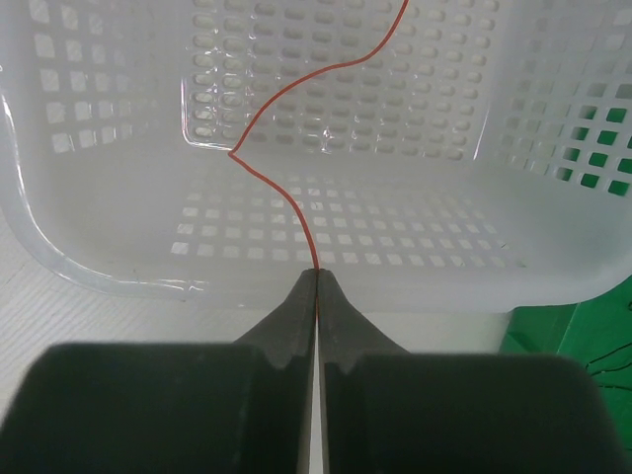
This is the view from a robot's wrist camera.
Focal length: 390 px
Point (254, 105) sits 221 millimetres from the camera.
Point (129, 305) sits 272 millimetres from the camera.
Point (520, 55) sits 227 millimetres from the camera.
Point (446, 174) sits 248 millimetres from the camera.
